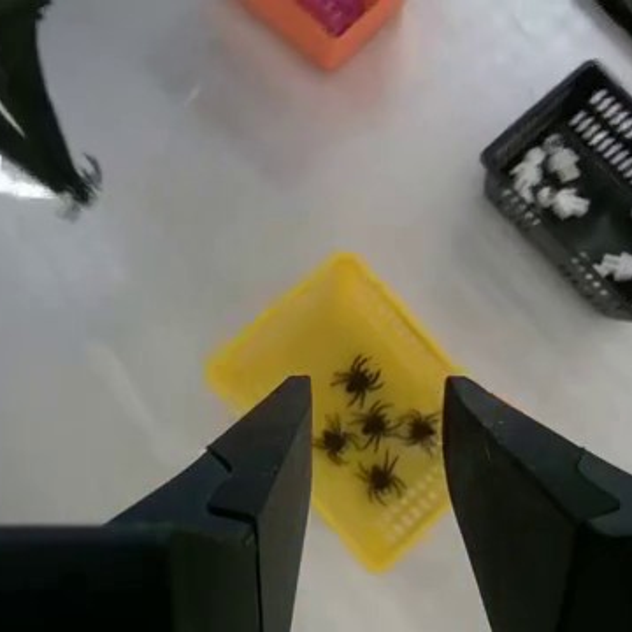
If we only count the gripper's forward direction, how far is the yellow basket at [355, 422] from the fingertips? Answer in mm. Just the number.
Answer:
231
